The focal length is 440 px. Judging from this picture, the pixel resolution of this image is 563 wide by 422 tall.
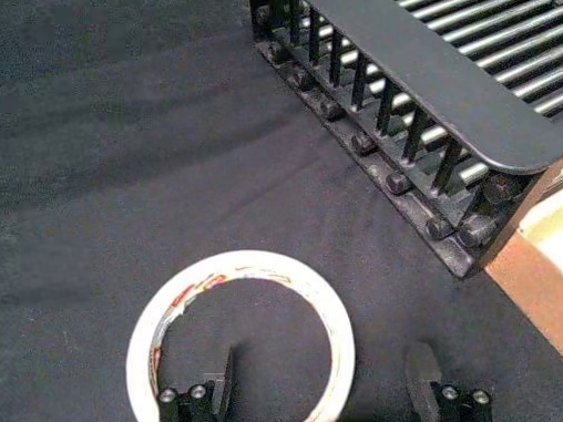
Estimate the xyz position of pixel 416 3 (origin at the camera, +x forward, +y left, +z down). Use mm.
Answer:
(317, -99, -152)

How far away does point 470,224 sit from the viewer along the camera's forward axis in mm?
182

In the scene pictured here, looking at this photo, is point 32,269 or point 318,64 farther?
point 318,64

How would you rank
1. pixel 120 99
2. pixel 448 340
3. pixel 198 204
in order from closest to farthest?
pixel 448 340 < pixel 198 204 < pixel 120 99

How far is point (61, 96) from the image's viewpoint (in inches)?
11.49

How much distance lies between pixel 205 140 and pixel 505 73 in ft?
0.617

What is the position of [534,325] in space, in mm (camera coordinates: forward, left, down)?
(185, -113, 51)

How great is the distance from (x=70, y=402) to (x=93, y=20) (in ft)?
0.926

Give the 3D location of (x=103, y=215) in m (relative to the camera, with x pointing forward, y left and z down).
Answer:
(0.234, 0.093, 0.003)

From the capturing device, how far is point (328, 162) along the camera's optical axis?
9.74 inches

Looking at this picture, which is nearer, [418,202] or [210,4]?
[418,202]

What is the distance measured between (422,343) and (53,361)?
15.7 cm

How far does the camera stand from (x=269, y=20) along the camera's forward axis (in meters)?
0.294

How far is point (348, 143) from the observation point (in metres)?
0.248

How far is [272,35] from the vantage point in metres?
0.301

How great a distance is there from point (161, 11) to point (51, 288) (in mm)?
235

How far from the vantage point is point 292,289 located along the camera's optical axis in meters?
0.202

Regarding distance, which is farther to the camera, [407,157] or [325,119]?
[325,119]

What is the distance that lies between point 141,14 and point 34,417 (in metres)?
0.287

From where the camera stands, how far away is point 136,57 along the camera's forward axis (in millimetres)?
313

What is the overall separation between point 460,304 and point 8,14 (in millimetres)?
386

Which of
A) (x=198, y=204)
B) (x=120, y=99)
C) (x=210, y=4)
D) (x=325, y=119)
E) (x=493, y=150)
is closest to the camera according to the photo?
(x=493, y=150)

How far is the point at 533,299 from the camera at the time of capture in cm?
18.0
